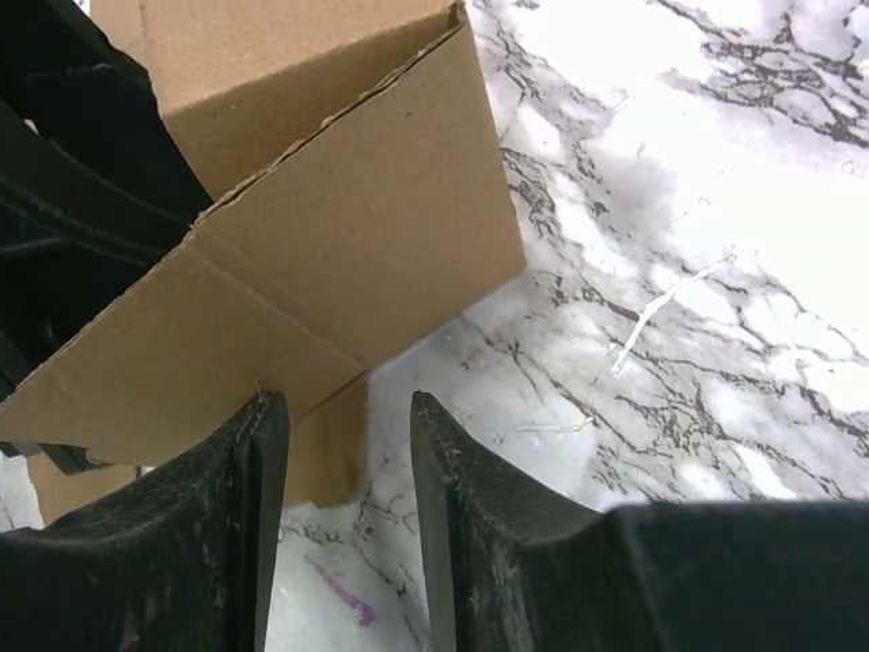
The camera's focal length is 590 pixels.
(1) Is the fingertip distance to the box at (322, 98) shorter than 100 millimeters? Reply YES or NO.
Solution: YES
